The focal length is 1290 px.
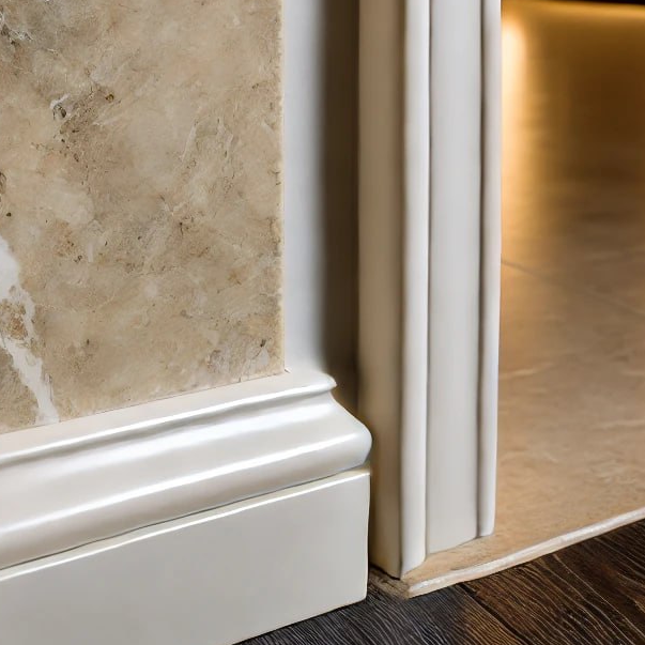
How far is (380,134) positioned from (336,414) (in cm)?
23

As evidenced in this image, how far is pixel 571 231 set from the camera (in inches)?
99.4

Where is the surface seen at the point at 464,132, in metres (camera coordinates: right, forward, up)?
(0.11, 1.04, 0.15)

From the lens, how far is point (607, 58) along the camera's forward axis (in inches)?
233

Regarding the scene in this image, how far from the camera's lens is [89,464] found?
0.94 meters

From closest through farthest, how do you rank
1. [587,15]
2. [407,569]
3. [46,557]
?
1. [46,557]
2. [407,569]
3. [587,15]

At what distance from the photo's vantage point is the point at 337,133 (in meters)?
1.04

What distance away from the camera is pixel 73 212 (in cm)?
91

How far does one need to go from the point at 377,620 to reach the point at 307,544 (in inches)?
3.4

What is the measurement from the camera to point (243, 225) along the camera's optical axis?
1.00 meters

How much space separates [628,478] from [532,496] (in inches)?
4.5

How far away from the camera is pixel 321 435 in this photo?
3.39ft

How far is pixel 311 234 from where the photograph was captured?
3.44ft

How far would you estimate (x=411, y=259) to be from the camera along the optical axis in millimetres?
1031

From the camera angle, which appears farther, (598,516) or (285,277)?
(598,516)

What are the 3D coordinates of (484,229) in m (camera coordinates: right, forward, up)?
(0.13, 1.07, 0.08)

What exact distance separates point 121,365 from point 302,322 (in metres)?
0.17

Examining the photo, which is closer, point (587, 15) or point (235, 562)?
point (235, 562)

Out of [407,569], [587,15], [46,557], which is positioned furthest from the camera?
[587,15]

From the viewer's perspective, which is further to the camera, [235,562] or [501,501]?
[501,501]

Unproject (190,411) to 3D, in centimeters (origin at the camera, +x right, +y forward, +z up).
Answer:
(-10, 98, -7)

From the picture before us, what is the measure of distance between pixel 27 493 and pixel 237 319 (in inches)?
8.6

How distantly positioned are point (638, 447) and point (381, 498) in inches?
16.8
